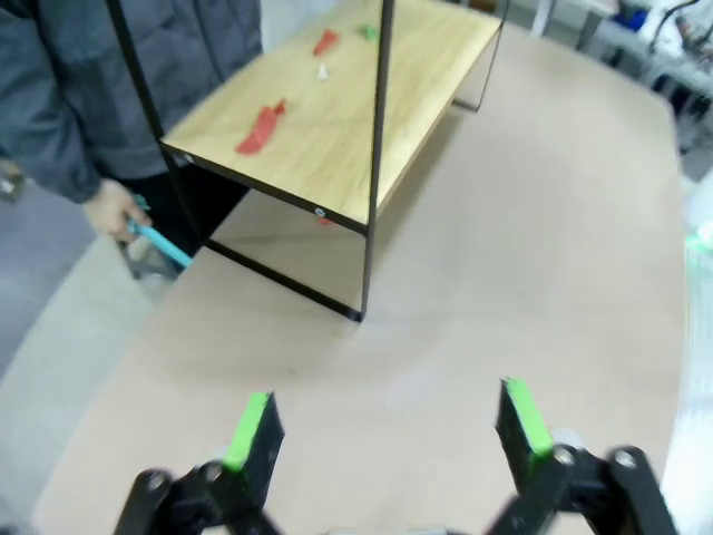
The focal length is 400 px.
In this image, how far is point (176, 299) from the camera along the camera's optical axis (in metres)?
0.409

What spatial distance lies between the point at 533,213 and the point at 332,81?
300mm

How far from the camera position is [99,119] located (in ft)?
1.519

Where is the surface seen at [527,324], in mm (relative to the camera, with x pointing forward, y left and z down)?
(408, -178, 54)

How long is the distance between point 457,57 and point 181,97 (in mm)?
366

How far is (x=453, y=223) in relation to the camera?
18.55 inches

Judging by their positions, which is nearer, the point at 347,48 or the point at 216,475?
the point at 216,475

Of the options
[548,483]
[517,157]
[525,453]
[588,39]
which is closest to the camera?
[548,483]

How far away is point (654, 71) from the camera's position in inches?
50.24

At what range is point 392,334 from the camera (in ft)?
1.308

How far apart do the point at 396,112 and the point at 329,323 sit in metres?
0.212

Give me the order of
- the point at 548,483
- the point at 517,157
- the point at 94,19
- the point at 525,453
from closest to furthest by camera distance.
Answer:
the point at 548,483, the point at 525,453, the point at 94,19, the point at 517,157

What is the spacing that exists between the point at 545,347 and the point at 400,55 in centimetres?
34.3

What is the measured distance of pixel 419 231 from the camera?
1.521ft

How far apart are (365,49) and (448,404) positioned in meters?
0.368

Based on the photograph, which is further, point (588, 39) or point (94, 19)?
point (588, 39)

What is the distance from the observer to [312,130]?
0.313 meters

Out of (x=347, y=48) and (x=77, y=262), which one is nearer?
(x=347, y=48)

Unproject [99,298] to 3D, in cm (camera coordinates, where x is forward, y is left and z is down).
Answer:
(136.5, 103.3, 9.4)

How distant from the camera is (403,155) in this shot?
11.85 inches

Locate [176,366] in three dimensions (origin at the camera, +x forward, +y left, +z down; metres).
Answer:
(0.371, 0.186, 0.092)

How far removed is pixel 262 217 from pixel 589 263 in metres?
0.406

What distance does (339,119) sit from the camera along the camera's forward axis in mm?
321
